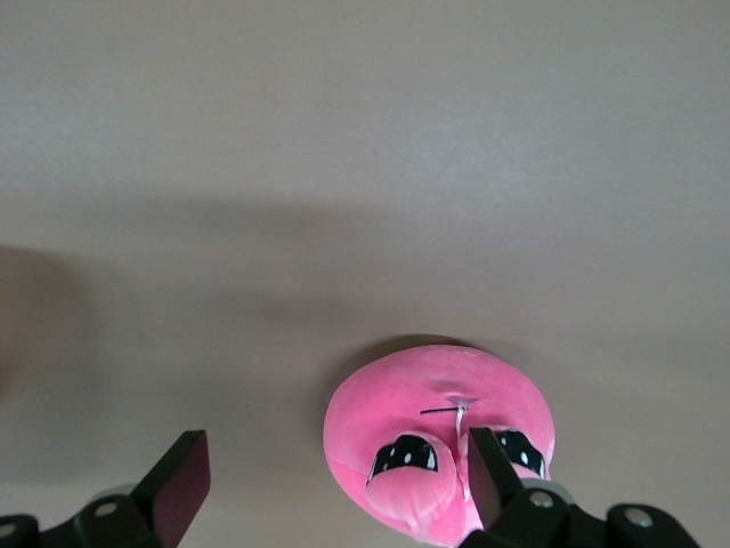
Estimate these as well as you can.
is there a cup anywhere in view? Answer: no, there isn't one
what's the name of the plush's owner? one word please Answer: unknown
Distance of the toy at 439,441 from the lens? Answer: It's roughly 28.3 cm from the lens.
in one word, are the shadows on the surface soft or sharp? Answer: soft
